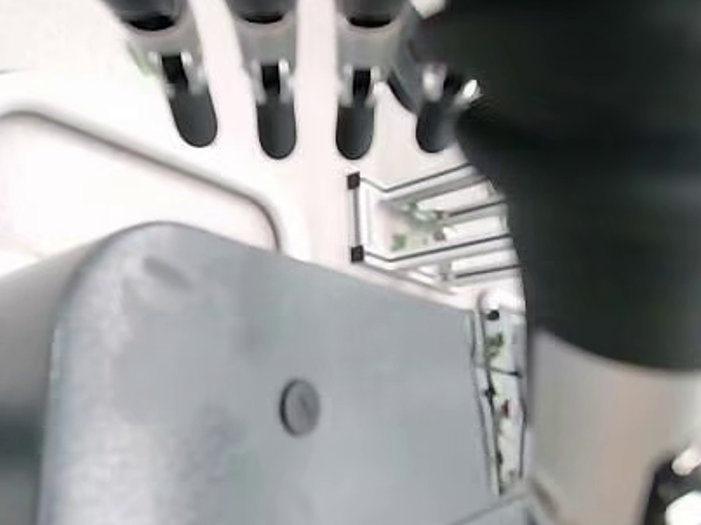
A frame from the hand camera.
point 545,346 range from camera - 4 in
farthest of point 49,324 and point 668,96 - point 49,324
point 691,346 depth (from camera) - 4 in
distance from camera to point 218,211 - 32 in
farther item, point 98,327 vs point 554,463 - point 98,327
